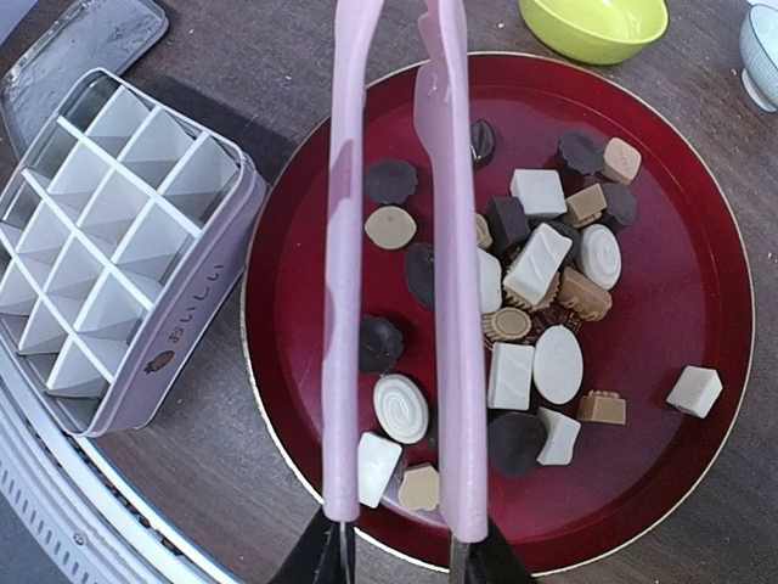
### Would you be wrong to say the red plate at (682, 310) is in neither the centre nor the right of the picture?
yes

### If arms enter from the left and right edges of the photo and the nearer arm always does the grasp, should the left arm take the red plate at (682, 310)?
no

